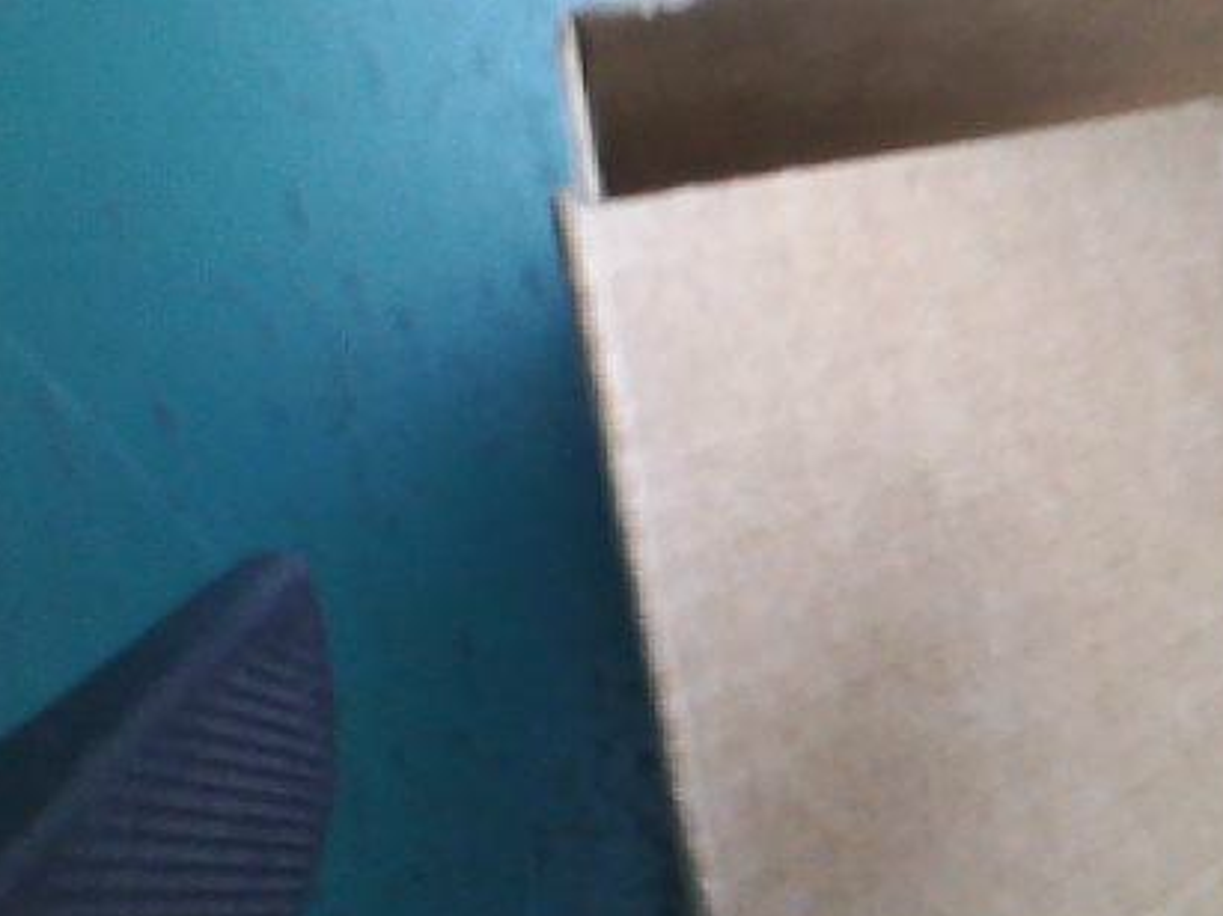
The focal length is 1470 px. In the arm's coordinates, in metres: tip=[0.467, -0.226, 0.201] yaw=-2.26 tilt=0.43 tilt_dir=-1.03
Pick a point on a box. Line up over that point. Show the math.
Box: at (1039, 254)
Going straight down, the gripper lands at: (753, 588)
Error right in the image ≈ 0.038 m
Error up in the image ≈ 0.033 m
Image right, in the arm's axes = (cos(yaw), sin(yaw)) = (cos(-2.26), sin(-2.26)) = (-0.636, -0.772)
Image up, in the arm's axes = (-sin(yaw), cos(yaw)) = (0.772, -0.636)
Move = error right × image right + error up × image up = 0.038 × (-0.636, -0.772) + 0.033 × (0.772, -0.636) = (0.001, -0.050) m
Target = tip + move = (0.467, -0.226) + (0.001, -0.050) = (0.468, -0.276) m
Distance to move = √(0.001² + (-0.050)²) = 0.050 m
Lined up before moving (within 0.02 m)? 0.050 ≥ 0.02, so no
